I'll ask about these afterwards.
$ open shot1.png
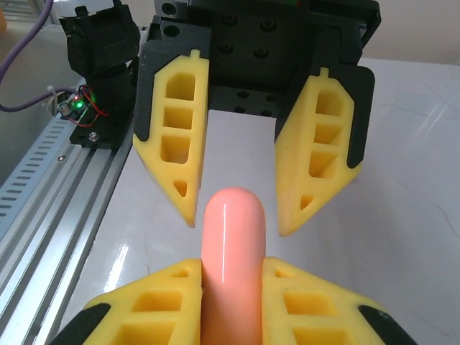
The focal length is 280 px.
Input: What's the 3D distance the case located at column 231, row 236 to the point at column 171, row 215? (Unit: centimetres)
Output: 25.4 centimetres.
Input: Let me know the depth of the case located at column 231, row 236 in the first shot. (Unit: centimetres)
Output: 8.5 centimetres.
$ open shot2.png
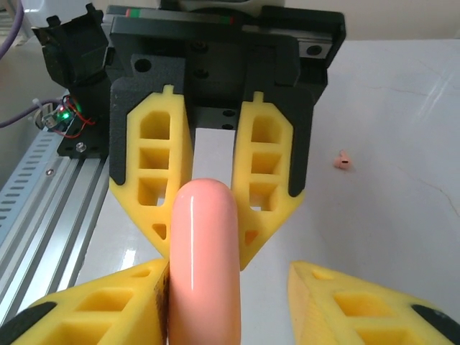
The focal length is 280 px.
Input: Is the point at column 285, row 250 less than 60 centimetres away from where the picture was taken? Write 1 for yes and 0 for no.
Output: 1
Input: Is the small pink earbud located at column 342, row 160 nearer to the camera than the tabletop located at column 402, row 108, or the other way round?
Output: The small pink earbud.
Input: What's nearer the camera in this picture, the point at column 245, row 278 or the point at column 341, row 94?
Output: The point at column 245, row 278.
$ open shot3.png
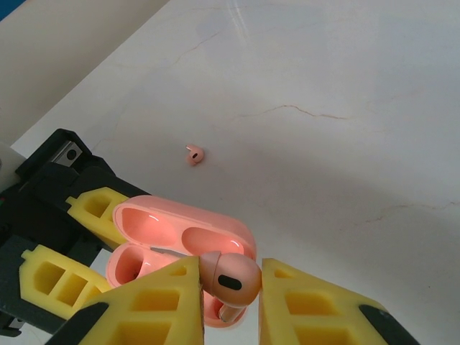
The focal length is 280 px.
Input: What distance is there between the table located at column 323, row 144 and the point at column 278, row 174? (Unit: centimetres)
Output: 5.4 centimetres.
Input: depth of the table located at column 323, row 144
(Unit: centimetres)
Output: 27.8 centimetres.
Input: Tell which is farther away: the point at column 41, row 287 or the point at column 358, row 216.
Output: The point at column 358, row 216.
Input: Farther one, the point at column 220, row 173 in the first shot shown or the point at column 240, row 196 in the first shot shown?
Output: The point at column 220, row 173 in the first shot shown.
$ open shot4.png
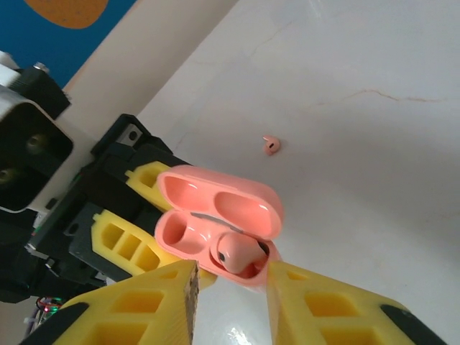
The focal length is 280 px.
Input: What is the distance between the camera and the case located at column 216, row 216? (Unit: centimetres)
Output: 11.9 centimetres.
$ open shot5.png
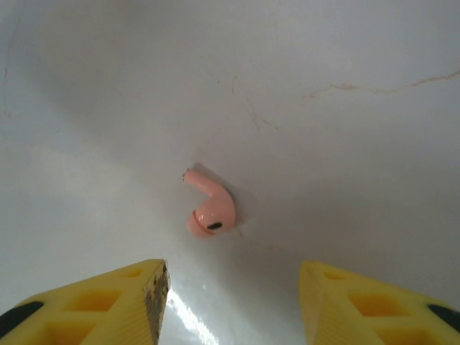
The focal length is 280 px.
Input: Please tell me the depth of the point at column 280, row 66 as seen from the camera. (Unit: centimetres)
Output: 12.3 centimetres.
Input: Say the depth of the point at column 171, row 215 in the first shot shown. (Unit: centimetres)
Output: 32.9 centimetres.
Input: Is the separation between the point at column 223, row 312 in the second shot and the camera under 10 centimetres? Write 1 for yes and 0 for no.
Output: 1
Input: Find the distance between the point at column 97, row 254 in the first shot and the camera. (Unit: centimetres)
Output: 29.3 centimetres.
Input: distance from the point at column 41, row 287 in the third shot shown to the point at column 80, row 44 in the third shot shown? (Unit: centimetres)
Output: 59.2 centimetres.
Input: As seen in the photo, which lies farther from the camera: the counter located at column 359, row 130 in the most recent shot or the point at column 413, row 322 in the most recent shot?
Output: The counter located at column 359, row 130 in the most recent shot.
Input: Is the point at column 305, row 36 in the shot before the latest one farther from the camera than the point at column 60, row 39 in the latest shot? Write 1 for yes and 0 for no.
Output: 1
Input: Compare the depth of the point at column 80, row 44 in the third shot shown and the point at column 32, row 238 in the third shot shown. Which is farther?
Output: The point at column 80, row 44 in the third shot shown.
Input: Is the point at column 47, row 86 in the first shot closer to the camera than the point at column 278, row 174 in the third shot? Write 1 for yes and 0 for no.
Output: 0
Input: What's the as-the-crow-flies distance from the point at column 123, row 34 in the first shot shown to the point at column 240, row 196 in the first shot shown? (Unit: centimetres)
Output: 37.0 centimetres.
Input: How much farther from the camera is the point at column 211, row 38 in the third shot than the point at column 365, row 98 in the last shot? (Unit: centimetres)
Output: 33.9 centimetres.
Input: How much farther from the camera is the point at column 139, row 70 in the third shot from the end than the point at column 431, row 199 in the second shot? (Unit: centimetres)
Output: 15.0 centimetres.
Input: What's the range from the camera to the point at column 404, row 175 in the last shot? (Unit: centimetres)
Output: 10.4 centimetres.
